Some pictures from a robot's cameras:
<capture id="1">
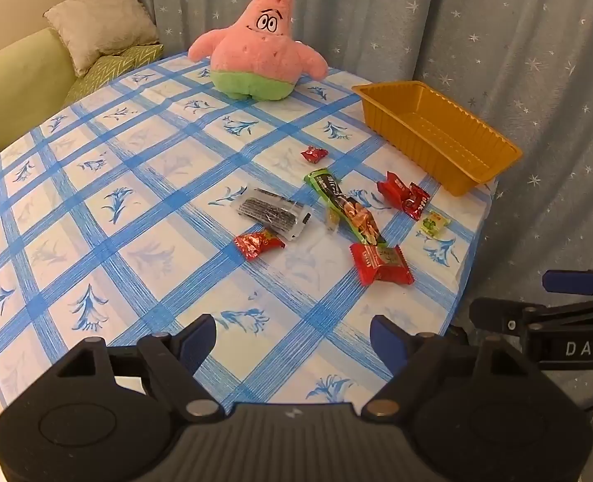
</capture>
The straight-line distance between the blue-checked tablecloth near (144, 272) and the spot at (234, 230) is 11.4 cm.
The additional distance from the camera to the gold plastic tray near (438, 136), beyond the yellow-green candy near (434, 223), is 16.8 cm.
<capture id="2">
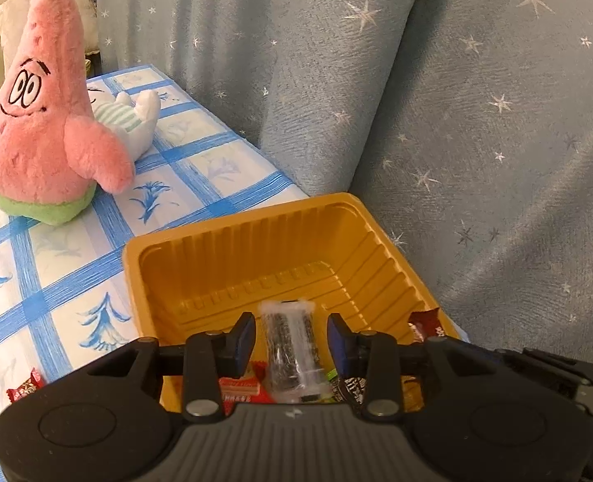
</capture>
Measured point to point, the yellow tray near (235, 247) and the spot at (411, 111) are 24.3 cm apart.
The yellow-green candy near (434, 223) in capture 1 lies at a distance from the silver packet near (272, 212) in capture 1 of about 20.4 cm.
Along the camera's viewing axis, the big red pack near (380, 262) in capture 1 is 30.0 cm out.
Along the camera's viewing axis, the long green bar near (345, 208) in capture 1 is 34.1 cm out.
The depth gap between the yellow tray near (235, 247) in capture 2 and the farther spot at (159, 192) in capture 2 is 7.8 cm.
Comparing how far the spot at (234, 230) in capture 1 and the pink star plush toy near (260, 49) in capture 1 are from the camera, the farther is the pink star plush toy near (260, 49) in capture 1.
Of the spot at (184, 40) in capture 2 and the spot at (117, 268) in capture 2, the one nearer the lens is the spot at (117, 268) in capture 2.
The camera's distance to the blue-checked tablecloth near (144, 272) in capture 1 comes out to 30.3 cm.
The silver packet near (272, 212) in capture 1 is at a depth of 34.4 cm.
